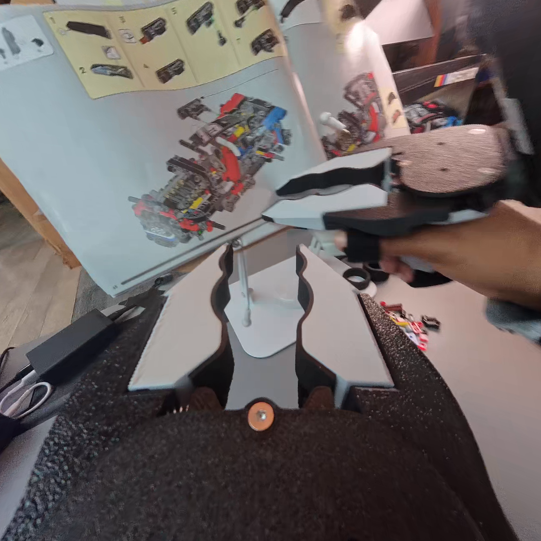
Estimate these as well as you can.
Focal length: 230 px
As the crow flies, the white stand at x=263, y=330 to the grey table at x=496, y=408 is 25.1 cm.
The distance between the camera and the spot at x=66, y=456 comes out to 4.8 cm.
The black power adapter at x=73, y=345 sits 32.6 cm from the camera.
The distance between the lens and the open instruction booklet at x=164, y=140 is 17.7 cm.
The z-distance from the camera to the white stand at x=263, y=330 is 32.3 cm.
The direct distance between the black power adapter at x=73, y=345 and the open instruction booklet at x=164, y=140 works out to 32.5 cm.
